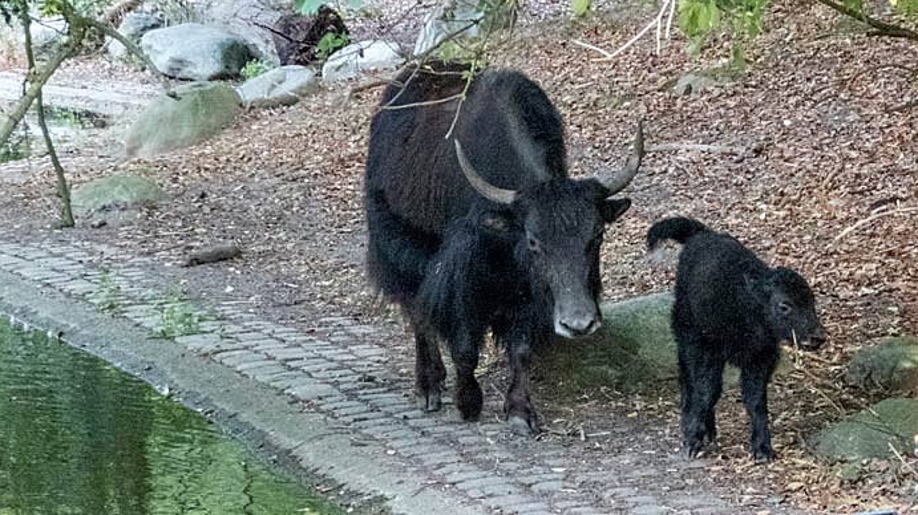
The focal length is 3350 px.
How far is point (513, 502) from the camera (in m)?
14.883
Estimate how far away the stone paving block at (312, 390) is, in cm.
1889.1
